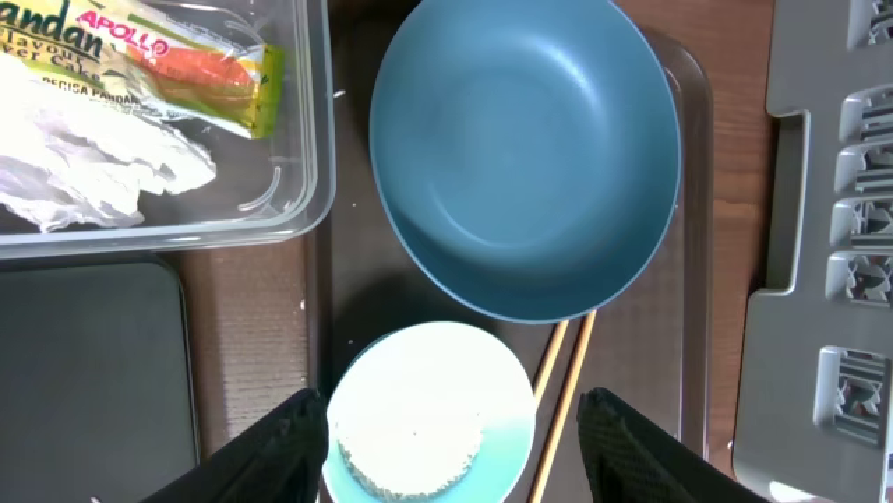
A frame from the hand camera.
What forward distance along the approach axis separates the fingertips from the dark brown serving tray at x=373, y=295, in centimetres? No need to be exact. 16 cm.
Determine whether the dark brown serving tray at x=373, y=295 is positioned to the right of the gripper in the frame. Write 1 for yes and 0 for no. 0
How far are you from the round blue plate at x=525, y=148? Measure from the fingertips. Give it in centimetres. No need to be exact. 24 cm.
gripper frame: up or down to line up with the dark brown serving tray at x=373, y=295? Down.
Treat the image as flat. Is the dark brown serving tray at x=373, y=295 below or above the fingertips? Above.
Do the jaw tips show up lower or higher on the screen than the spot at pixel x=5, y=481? Higher.
